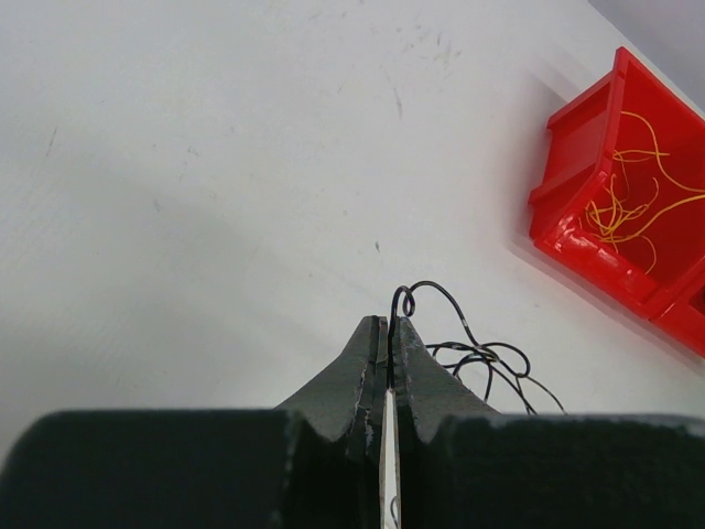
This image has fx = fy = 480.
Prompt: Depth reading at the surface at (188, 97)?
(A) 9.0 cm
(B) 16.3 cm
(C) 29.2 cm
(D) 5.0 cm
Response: C

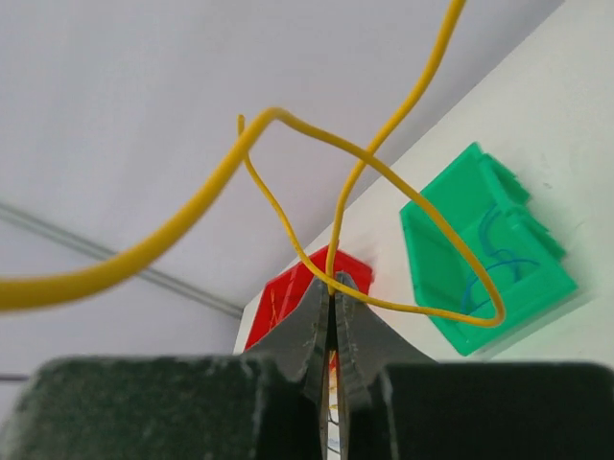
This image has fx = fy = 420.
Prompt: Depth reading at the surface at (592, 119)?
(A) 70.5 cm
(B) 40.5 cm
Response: B

